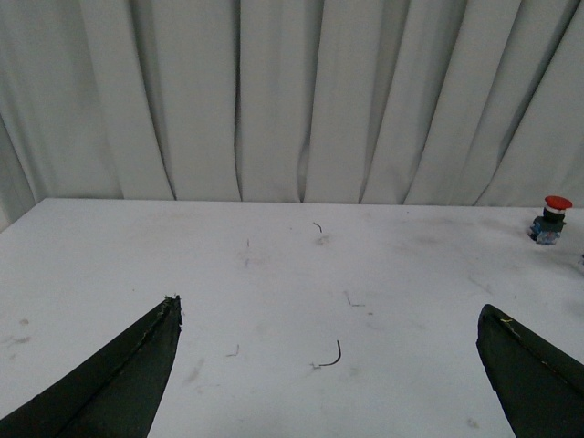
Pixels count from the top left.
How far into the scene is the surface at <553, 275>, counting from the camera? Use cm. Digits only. 57.5
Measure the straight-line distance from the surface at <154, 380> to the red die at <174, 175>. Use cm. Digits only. Can't see any red die
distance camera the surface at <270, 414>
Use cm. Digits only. 33.4
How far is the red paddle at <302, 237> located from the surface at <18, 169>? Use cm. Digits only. Not in frame
